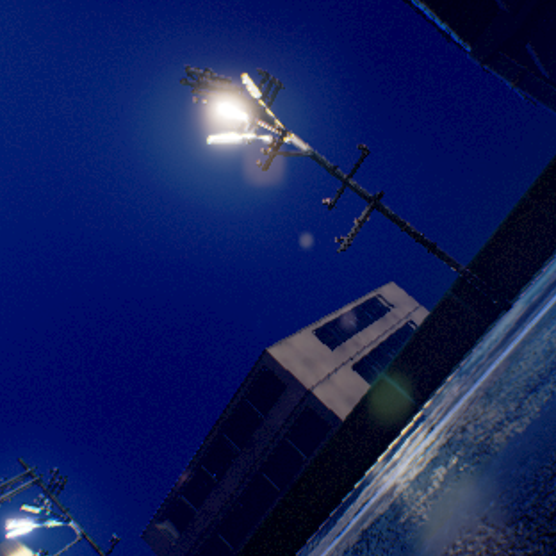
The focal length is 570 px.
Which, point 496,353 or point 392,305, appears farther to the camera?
point 392,305

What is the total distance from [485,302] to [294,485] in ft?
25.9

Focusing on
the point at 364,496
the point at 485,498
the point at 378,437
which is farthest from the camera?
the point at 378,437

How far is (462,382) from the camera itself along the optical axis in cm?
801

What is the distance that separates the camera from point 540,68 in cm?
6635

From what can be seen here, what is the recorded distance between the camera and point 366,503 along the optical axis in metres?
7.13

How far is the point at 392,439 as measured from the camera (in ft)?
48.0

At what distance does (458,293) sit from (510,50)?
3864 centimetres

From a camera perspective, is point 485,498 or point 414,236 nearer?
point 485,498

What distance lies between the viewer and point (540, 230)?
12.1 m

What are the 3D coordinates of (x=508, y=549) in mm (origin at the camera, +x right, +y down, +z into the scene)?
(614, 718, 1464)

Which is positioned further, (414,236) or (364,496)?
(414,236)

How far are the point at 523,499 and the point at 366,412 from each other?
13804 millimetres

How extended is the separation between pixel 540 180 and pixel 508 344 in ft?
24.3

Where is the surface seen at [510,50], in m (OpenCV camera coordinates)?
(18.70, -18.14, 43.98)

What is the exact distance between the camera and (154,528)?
35188 millimetres

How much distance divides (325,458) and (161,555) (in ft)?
78.9

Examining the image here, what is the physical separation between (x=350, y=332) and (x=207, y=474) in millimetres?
12350

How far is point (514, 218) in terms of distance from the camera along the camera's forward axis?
1233 centimetres

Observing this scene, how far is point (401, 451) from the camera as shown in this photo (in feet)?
27.8

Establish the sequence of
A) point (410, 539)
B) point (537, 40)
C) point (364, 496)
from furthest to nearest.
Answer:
point (537, 40) → point (364, 496) → point (410, 539)

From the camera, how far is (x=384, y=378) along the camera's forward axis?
14612mm

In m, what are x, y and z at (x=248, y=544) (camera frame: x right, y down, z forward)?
(-0.83, 8.28, 17.92)
